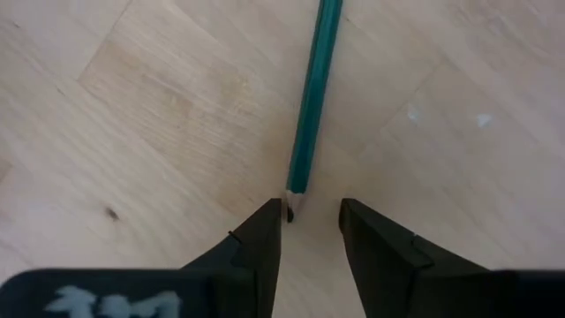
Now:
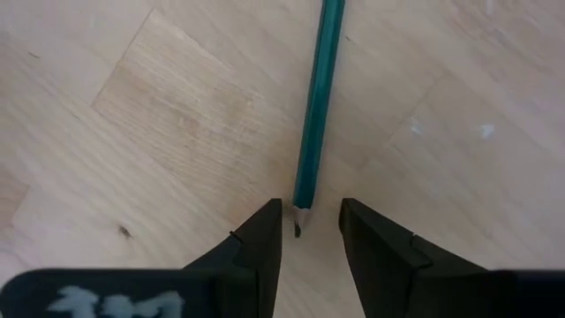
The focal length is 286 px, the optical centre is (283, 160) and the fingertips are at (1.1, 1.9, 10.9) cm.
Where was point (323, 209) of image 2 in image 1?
[318, 194]
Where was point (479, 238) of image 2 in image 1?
[473, 230]
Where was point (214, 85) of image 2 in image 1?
[208, 64]
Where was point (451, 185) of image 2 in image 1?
[446, 175]
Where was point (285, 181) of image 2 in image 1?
[280, 167]
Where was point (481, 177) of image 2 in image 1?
[477, 169]
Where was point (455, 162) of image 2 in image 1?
[451, 152]
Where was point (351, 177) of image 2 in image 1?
[347, 164]
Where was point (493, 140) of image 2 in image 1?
[490, 131]
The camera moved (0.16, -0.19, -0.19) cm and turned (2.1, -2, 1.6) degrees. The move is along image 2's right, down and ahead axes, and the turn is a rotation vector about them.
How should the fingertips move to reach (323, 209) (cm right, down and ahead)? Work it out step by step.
In image 1: (318, 194)
Lens distortion: small
Corrected for the turn = (318, 194) rotated by (-2.1, 2, -1.6) degrees = (329, 204)
Shift in x = 329 - 323 = 6 px, too small to triangulate
Depth by eye ≈ 10.3 cm
Right of the camera = (x - centre x) × depth / focal length = (323 - 283) × 10.3 / 286 = 1.4 cm
Down from the camera = (y - centre y) × depth / focal length = (209 - 160) × 10.3 / 286 = 1.8 cm
From the fingertips = (right, down, depth) - fingertips = (1.4, 1.8, 10.3) - (1.1, 1.9, 10.9) = (0.3, -0.1, -0.6) cm
Between the fingers? yes
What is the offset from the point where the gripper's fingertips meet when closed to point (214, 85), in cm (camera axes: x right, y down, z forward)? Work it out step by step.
In image 1: (208, 64)
Lens distortion: small
Corrected for the turn = (208, 64) rotated by (-2.1, 2, -1.6) degrees = (217, 78)
Shift in y = 78 - 85 = -7 px, too small to triangulate
Depth by eye ≈ 10.2 cm
Right of the camera = (x - centre x) × depth / focal length = (214 - 283) × 10.2 / 286 = -2.5 cm
Down from the camera = (y - centre y) × depth / focal length = (85 - 160) × 10.2 / 286 = -2.7 cm
From the fingertips = (right, down, depth) - fingertips = (-2.5, -2.7, 10.2) - (1.1, 1.9, 10.9) = (-3.6, -4.6, -0.7) cm
Between the fingers? no
